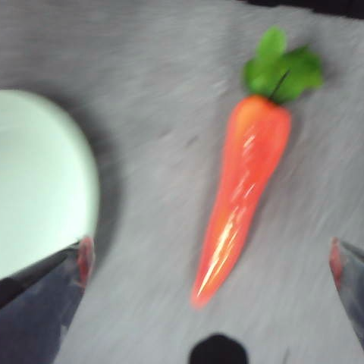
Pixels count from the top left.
Q: how much further does the gripper need to advance to be level with the carrot located at (241,182)
Measure in cm. Tell me briefly.
A: Something like 9.3 centimeters.
Q: You're trying to reach the carrot located at (241,182). Move left or right? Tell me briefly.
A: Pretty sure it's right.
Q: Euclidean distance, fingertips → the green plate located at (17,182) in cm? Tell me briefly.
A: About 22.4 centimeters.
